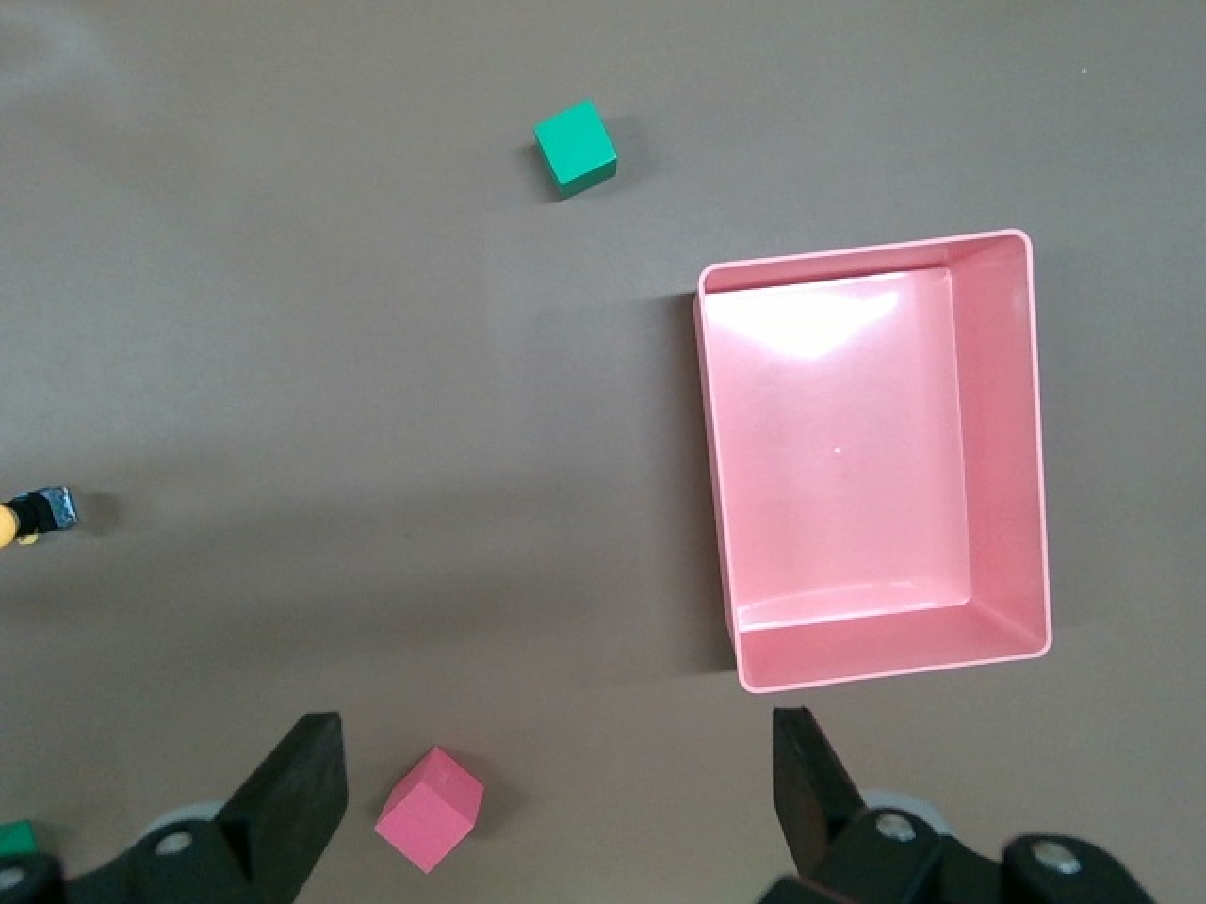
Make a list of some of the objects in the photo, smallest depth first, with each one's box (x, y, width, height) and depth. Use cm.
green cube: [533, 100, 85, 98], 55.8 cm
small toy figure: [0, 486, 79, 62], 56.5 cm
pink cube: [375, 748, 109, 124], 60.4 cm
pink plastic bin: [697, 232, 354, 461], 63.3 cm

